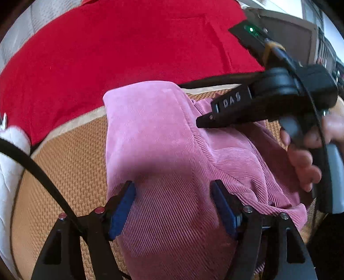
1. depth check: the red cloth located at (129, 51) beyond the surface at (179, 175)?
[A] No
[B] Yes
[B] Yes
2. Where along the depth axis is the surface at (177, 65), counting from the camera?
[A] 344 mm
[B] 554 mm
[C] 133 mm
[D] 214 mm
[A] 344 mm
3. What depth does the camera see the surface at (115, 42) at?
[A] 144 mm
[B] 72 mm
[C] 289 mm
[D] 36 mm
[C] 289 mm
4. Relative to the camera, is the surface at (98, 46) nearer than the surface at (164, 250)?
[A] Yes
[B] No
[B] No
